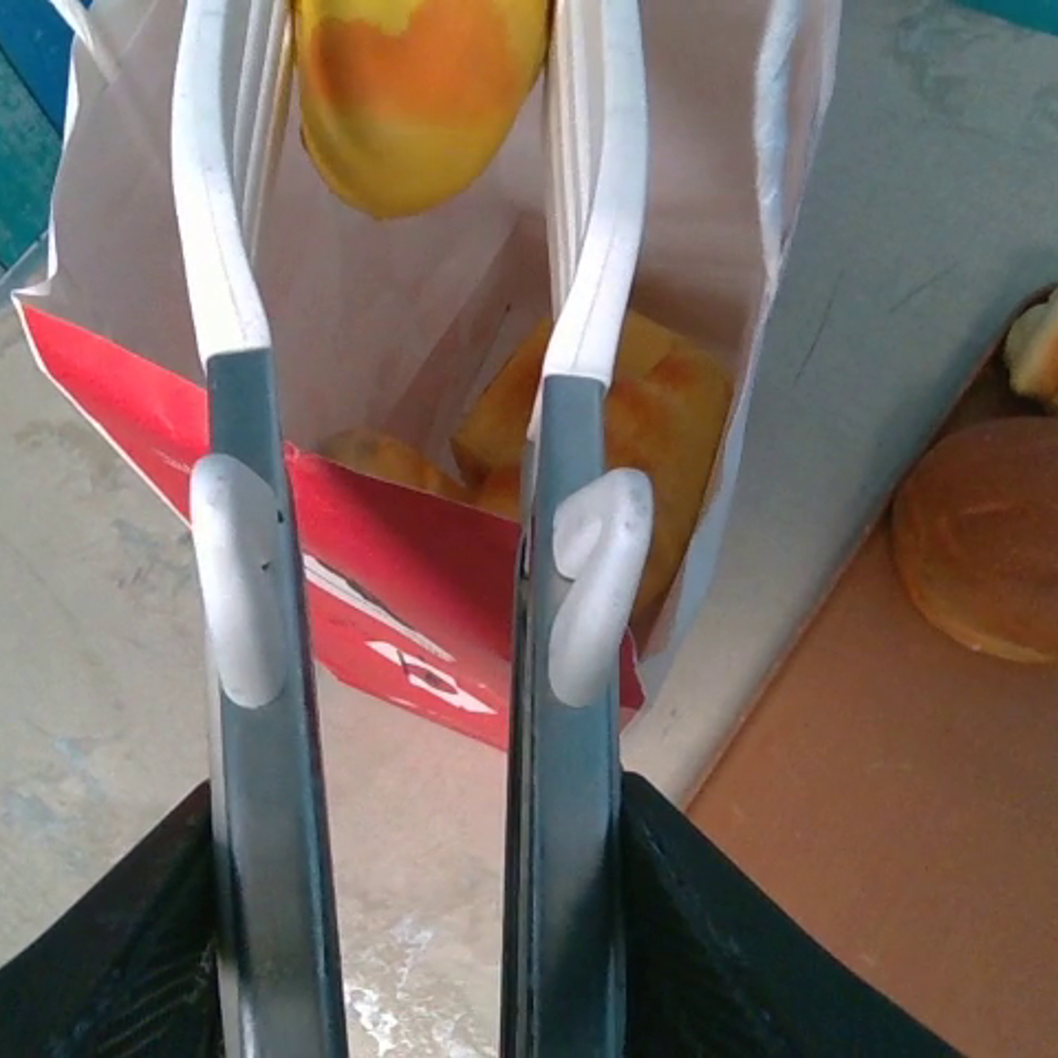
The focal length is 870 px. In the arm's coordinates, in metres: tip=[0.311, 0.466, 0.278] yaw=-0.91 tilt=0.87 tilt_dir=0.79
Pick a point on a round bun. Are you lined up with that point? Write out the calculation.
Round bun: at (1003, 516)
Where the gripper would land if lowered straight down: (529, 850)
Offset right in the image ≈ 0.175 m
Offset up in the image ≈ 0.109 m
Image right, in the arm's axes = (cos(yaw), sin(yaw)) = (cos(-0.91), sin(-0.91)) = (0.614, -0.790)
Image up, in the arm's axes = (-sin(yaw), cos(yaw)) = (0.790, 0.614)
Move = offset right * image right + offset up * image up = 0.175 * (0.614, -0.790) + 0.109 * (0.790, 0.614) = (0.194, -0.071) m
Goal = tip + move = (0.311, 0.466) + (0.194, -0.071) = (0.505, 0.395) m
Distance to move = sqrt(0.194^2 + (-0.071)^2) = 0.207 m
Lined up (within 0.02 m)? 0.207 >= 0.02, so no
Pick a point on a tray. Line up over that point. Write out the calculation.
Tray: at (909, 787)
Where the gripper would land if lowered straight down: (529, 850)
Offset right in the image ≈ 0.142 m
Offset up in the image ≈ 0.021 m
Image right, in the arm's axes = (cos(yaw), sin(yaw)) = (cos(-0.91), sin(-0.91)) = (0.614, -0.790)
Image up, in the arm's axes = (-sin(yaw), cos(yaw)) = (0.790, 0.614)
Move = offset right * image right + offset up * image up = 0.142 * (0.614, -0.790) + 0.021 * (0.790, 0.614) = (0.104, -0.099) m
Goal = tip + move = (0.311, 0.466) + (0.104, -0.099) = (0.415, 0.367) m
Distance to move = sqrt(0.104^2 + (-0.099)^2) = 0.144 m
Already lined up (within 0.02 m)? 0.144 >= 0.02, so no
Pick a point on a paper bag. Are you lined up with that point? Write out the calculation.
Paper bag: at (400, 314)
Where the gripper would land if lowered straight down: (529, 850)
Offset right in the image ≈ -0.036 m
Offset up in the image ≈ 0.189 m
Image right, in the arm's axes = (cos(yaw), sin(yaw)) = (cos(-0.91), sin(-0.91)) = (0.614, -0.790)
Image up, in the arm's axes = (-sin(yaw), cos(yaw)) = (0.790, 0.614)
Move = offset right * image right + offset up * image up = -0.036 * (0.614, -0.790) + 0.189 * (0.790, 0.614) = (0.127, 0.144) m
Goal = tip + move = (0.311, 0.466) + (0.127, 0.144) = (0.438, 0.610) m
Distance to move = sqrt(0.127^2 + 0.144^2) = 0.192 m
Lined up (within 0.02 m)? 0.192 >= 0.02, so no
